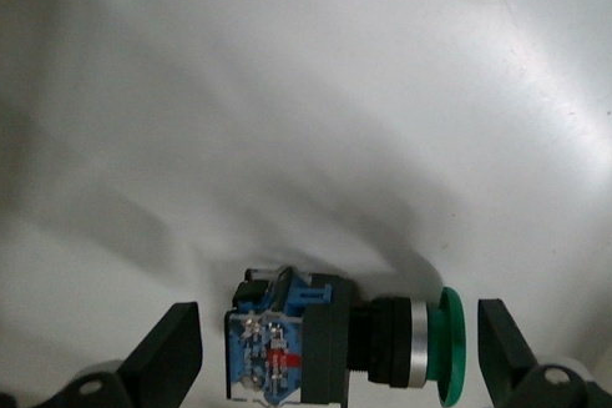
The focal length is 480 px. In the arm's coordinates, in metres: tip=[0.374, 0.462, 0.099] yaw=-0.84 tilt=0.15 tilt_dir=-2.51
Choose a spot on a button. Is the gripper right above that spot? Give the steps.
Button: pixel (344, 351)
Going straight down, the gripper lands at: (338, 310)
Error right in the picture: about 0.002 m
Error up in the picture: about -0.006 m
Picture right, in the arm's axes = (cos(yaw), sin(yaw)) = (cos(-0.84), sin(-0.84)) = (0.667, -0.745)
Picture up, in the arm's axes = (-sin(yaw), cos(yaw)) = (0.745, 0.667)
Move = error right * picture right + error up * picture up = 0.002 * (0.667, -0.745) + (-0.006) * (0.745, 0.667) = (-0.003, -0.005) m
Goal = tip + move = (0.374, 0.462) + (-0.003, -0.005) = (0.371, 0.457) m
Length of the move = sqrt((-0.003)^2 + (-0.005)^2) = 0.006 m
Lined up (within 0.02 m)? 0.006 < 0.02, so yes
